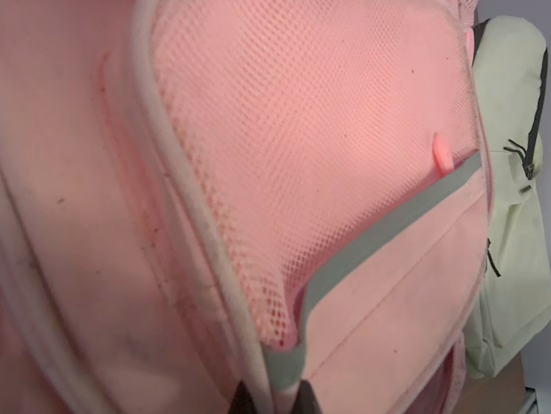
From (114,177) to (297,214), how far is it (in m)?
0.051

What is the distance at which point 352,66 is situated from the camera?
0.120 meters

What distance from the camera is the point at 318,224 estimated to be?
0.104 metres

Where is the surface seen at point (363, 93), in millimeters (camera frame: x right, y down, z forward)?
(34, -41, 124)

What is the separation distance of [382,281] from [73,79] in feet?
0.376

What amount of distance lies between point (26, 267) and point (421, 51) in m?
0.170

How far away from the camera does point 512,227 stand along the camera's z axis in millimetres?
429

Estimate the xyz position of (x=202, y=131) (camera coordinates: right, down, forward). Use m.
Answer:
(-0.016, -0.016, 0.073)

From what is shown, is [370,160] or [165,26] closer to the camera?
[165,26]

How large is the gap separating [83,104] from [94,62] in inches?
0.41

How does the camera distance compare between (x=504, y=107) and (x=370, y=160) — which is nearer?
(x=370, y=160)

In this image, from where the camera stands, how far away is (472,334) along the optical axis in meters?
0.385

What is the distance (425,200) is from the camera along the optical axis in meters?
0.144

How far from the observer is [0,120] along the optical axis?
0.073 m

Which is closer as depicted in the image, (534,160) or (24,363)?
(24,363)

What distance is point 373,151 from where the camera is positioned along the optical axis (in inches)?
4.99

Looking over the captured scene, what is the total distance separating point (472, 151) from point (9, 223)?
19.8 cm

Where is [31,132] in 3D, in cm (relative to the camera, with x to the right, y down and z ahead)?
(-5.8, -1.7, 7.6)

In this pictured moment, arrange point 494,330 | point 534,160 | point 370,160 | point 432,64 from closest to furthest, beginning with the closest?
1. point 370,160
2. point 432,64
3. point 494,330
4. point 534,160

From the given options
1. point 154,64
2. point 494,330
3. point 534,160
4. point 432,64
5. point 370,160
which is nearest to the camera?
point 154,64

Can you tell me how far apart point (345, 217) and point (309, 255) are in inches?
0.87

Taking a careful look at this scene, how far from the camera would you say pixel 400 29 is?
14.2cm

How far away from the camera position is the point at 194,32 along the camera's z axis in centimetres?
7.1
